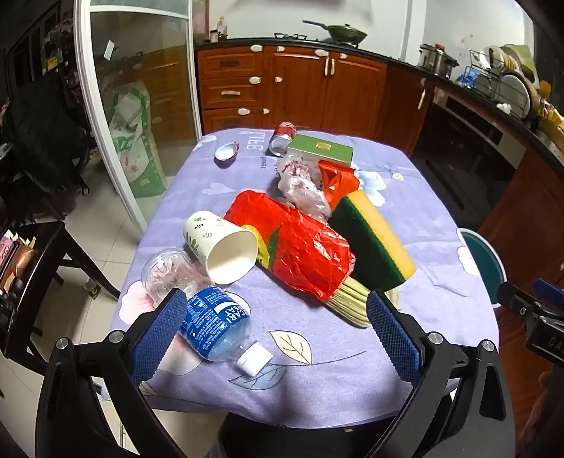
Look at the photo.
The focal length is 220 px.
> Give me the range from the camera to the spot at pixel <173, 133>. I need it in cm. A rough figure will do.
119 cm or so.
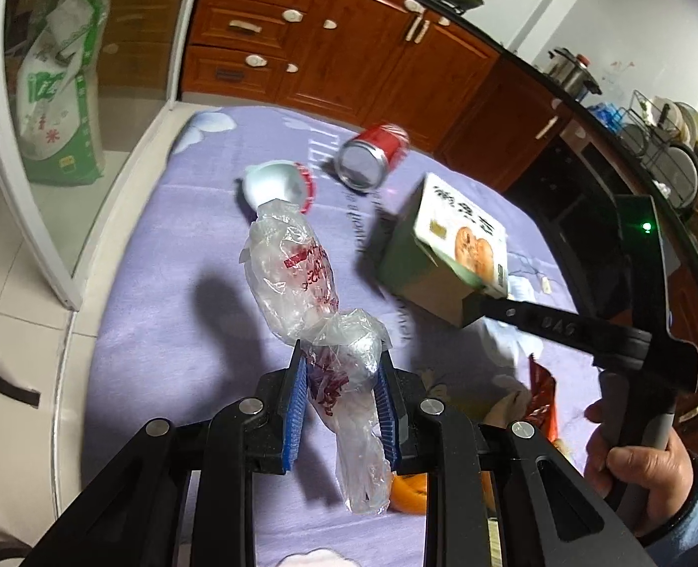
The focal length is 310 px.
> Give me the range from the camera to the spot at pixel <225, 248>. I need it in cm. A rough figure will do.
21 cm or so.
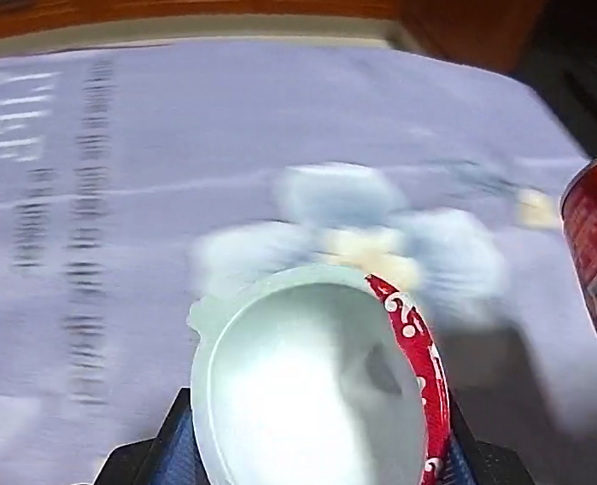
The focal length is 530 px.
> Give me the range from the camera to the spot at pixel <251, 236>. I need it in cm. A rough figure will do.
28 cm or so.
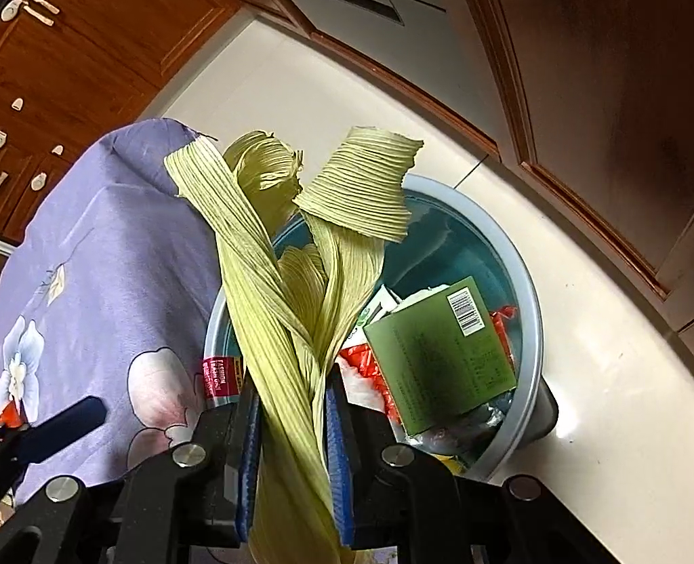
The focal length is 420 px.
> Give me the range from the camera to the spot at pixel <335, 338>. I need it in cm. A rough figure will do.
11 cm or so.
